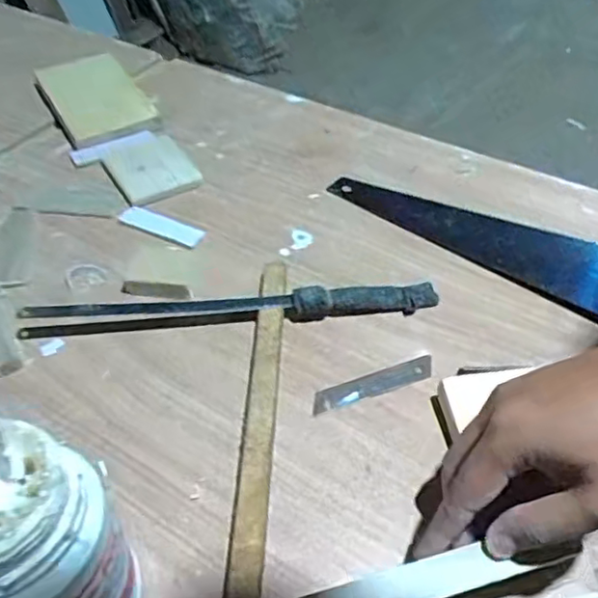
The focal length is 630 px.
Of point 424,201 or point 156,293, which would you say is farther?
point 424,201

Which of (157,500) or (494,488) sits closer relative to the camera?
(494,488)

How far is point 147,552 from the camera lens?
0.352 m

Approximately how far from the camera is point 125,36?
2142 mm

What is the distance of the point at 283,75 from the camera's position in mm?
2260

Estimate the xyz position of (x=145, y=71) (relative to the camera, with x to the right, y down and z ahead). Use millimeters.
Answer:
(-177, -261, 724)

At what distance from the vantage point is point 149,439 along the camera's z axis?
0.404 metres

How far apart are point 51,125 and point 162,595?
49.8 centimetres

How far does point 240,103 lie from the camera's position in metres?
0.684

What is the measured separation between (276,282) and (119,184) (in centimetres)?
19.8

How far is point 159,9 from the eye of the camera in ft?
6.718

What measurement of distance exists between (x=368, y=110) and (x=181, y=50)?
71.7 cm

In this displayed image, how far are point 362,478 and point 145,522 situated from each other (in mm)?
131

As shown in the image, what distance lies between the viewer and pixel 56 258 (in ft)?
1.692

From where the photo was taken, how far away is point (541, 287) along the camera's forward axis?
1.620 ft

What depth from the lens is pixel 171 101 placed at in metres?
0.679

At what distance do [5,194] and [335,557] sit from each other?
17.18 inches

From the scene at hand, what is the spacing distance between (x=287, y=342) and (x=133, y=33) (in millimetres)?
1913

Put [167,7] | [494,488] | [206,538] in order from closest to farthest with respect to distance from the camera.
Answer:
[494,488]
[206,538]
[167,7]

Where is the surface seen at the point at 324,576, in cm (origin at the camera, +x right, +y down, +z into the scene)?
(1.4, 15.3, 34.8)

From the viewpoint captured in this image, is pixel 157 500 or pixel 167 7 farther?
pixel 167 7

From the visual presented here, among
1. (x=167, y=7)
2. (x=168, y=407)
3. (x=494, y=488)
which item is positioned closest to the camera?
(x=494, y=488)

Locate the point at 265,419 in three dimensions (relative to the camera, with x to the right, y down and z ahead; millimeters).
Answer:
(-21, 75, 395)
